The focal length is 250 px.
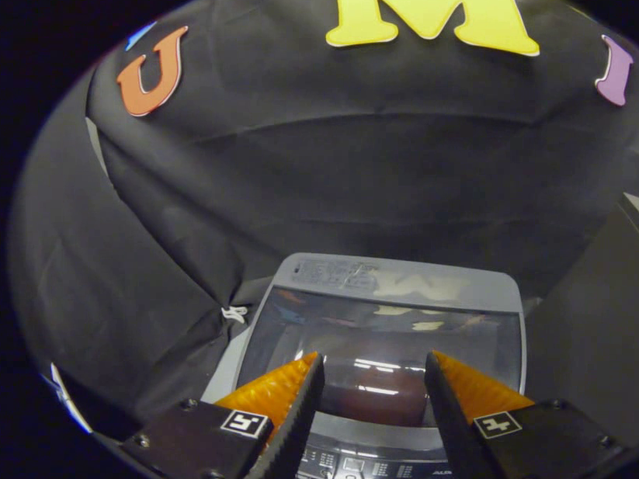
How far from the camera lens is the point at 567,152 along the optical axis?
0.299 meters

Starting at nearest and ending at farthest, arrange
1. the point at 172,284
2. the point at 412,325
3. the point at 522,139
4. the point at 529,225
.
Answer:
the point at 412,325 → the point at 522,139 → the point at 529,225 → the point at 172,284

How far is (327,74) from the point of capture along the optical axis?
1.153ft

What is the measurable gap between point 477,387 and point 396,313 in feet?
0.628

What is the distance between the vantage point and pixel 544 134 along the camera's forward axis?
0.300 meters

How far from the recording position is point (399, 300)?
27.8 centimetres

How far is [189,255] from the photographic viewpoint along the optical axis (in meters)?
0.853

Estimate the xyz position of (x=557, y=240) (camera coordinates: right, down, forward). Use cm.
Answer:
(69.3, -1.6, 49.2)

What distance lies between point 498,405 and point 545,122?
547mm

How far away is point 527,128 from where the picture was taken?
309 millimetres

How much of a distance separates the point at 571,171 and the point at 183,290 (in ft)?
4.355

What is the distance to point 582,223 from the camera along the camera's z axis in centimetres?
41.1

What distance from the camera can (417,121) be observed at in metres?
0.387

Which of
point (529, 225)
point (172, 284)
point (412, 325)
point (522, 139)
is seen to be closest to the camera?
point (412, 325)

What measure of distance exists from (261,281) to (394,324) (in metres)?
0.796

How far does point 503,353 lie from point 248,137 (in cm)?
62.4

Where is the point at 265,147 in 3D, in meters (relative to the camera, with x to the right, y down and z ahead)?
(-0.131, -0.232, 0.512)

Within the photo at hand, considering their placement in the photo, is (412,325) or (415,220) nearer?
(412,325)

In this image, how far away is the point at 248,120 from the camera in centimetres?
46.2

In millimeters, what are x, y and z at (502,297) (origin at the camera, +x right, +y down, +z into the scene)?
(215, 79, 232)

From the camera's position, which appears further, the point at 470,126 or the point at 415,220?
the point at 415,220

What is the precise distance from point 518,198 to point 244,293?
1054mm
